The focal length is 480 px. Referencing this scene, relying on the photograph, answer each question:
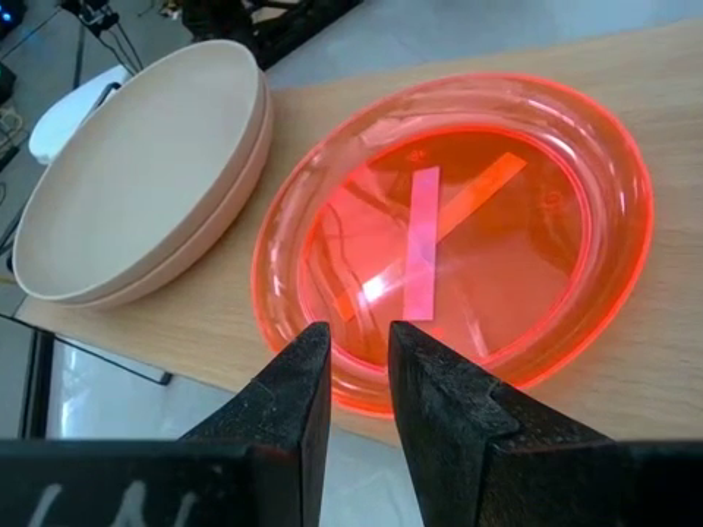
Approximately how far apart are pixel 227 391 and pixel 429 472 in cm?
15.0

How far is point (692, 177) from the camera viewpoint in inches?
6.73

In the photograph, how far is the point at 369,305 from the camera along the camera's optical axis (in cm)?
19.6

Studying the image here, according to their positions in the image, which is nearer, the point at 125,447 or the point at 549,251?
the point at 125,447

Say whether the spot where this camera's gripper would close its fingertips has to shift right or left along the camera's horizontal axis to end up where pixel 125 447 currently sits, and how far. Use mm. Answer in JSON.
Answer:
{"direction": "left", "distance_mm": 20}

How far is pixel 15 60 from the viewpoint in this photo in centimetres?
424.6

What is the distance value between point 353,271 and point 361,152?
0.211ft

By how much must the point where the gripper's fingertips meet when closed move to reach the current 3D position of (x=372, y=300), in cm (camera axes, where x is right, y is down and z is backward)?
(0.6, -0.5, -8.7)

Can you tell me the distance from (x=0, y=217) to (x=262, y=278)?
325.8 centimetres

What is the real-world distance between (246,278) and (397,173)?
3.55 inches

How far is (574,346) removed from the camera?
0.149 metres

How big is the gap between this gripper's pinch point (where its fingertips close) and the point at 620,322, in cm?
9.6

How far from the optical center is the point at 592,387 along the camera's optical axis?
0.150 meters

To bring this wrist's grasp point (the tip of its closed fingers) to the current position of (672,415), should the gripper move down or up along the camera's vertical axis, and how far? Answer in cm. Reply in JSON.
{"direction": "down", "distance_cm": 2.2}

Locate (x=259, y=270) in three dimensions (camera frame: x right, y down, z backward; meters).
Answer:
(-0.043, 0.003, -0.217)

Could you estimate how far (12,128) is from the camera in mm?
3332

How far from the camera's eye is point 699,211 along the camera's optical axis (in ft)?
0.537

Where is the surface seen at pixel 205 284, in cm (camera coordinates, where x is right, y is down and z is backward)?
(-7.8, 1.1, -24.7)

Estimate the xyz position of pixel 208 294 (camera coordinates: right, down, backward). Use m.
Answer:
(-0.074, 0.016, -0.242)

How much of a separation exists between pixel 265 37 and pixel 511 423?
674 millimetres

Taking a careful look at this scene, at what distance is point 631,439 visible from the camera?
14.0 cm

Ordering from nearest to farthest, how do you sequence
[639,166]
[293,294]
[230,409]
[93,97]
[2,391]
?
1. [230,409]
2. [639,166]
3. [293,294]
4. [93,97]
5. [2,391]

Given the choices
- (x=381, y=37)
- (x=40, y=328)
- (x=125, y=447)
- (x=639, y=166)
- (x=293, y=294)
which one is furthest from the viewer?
(x=381, y=37)

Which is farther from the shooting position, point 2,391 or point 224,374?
point 2,391

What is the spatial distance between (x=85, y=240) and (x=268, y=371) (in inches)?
10.92

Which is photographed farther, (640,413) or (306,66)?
(306,66)

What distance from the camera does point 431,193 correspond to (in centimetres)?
21.1
